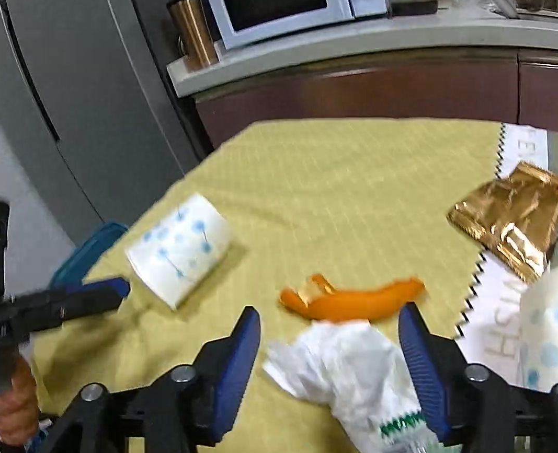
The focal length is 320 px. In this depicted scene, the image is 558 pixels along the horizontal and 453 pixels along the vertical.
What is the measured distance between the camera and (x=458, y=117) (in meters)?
0.54

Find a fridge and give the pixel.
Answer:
[38, 29]

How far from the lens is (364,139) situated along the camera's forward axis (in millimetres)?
338

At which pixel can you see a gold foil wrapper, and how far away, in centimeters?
[514, 220], 17.6 centimeters

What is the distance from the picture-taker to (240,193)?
0.33 meters

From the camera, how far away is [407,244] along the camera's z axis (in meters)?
0.21

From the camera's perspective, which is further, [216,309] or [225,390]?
[216,309]

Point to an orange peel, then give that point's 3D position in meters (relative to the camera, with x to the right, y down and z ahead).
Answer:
(352, 298), at (0.041, 0.041, 0.175)

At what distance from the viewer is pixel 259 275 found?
237 mm

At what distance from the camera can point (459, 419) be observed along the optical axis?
56mm

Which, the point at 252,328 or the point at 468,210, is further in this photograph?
the point at 468,210

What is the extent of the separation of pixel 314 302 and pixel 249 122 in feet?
2.02

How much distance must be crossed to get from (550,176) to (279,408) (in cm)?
26.8

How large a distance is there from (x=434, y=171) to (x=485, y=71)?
15.23 inches

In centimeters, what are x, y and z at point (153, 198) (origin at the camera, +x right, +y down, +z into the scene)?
(-36.8, -8.1, 88.6)

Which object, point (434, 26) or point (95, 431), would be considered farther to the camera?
point (434, 26)

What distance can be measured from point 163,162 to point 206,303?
0.63 meters

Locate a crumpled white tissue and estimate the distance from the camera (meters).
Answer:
(346, 374), 0.128 meters

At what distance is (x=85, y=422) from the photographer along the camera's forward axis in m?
0.06

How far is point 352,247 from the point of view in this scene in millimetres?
227

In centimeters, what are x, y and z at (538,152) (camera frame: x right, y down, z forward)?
(23.9, -7.2, 22.2)
